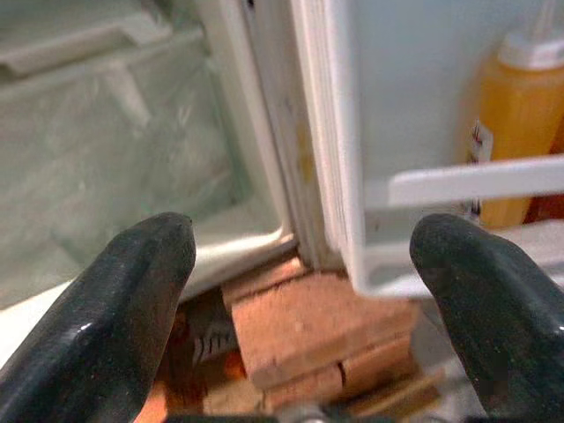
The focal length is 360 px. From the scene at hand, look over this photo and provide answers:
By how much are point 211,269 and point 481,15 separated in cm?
35.4

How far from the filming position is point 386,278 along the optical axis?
293 mm

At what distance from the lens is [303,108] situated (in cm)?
27.5

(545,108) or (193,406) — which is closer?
(545,108)

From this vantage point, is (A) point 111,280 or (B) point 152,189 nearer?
(A) point 111,280

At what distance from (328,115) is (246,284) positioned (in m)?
0.30

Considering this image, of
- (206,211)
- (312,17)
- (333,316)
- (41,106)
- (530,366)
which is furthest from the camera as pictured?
(206,211)

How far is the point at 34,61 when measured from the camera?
311 mm

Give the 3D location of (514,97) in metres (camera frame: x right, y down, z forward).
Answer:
(0.147, -0.073, 0.223)

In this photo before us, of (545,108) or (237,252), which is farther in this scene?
(237,252)

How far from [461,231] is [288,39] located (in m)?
0.20

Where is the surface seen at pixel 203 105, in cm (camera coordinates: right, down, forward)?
(-8.9, -12.1, 40.3)

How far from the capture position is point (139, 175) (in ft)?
1.38

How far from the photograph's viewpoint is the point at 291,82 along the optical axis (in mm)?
263

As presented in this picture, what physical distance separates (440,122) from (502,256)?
9.27 inches

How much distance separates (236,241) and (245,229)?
0.02 metres

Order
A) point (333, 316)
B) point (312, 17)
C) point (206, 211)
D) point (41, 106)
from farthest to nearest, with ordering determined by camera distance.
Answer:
point (206, 211), point (333, 316), point (41, 106), point (312, 17)

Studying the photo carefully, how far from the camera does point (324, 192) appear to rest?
12.78 inches

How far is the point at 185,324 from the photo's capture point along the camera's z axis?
663mm

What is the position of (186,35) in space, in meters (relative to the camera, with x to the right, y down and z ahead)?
(-0.093, -0.174, 0.347)

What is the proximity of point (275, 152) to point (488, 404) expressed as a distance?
0.964 ft

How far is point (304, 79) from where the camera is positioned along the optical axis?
0.25 meters

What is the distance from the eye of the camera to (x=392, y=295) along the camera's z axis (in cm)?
30.0
